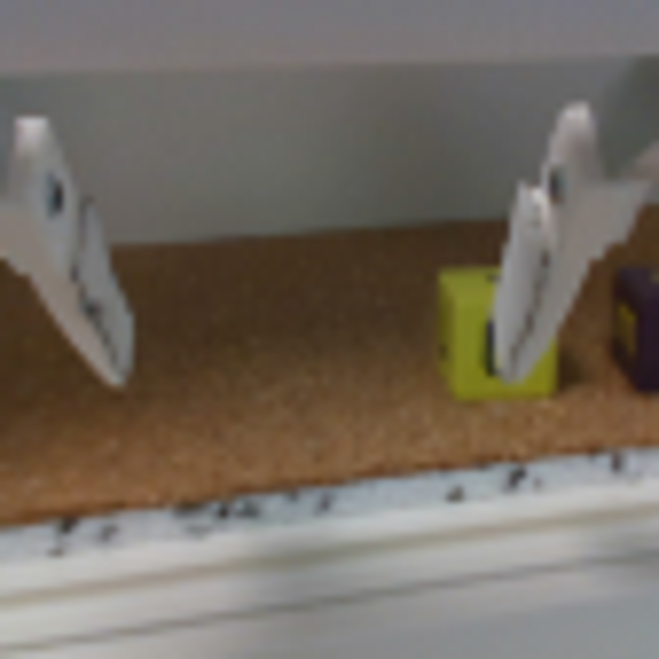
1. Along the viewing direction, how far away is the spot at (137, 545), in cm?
21.8 centimetres.
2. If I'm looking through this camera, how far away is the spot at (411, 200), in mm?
518 millimetres.
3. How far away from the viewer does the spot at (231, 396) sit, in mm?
277 millimetres.
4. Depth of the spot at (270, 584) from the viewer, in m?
0.203 metres.
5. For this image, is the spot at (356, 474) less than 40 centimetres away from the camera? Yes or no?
Yes.
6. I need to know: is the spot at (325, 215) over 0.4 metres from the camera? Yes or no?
Yes.
